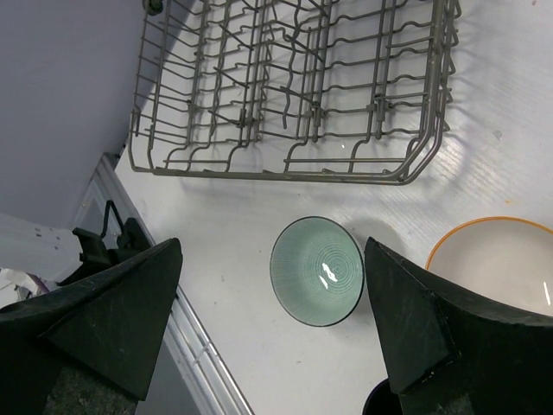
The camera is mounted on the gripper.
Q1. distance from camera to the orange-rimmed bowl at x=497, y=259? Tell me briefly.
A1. 30.5 centimeters from the camera.

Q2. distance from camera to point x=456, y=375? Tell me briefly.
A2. 6.9 centimeters from the camera.

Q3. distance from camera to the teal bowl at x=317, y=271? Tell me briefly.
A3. 39.8 centimeters from the camera.

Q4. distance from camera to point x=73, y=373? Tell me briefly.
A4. 7.5 centimeters from the camera.

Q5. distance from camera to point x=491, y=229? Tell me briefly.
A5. 28.0 centimeters from the camera.

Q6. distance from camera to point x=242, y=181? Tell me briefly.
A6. 50.3 centimeters from the camera.

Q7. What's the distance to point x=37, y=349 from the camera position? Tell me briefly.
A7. Looks like 6.4 centimeters.

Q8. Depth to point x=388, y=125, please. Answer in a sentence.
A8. Its depth is about 37.7 centimeters.

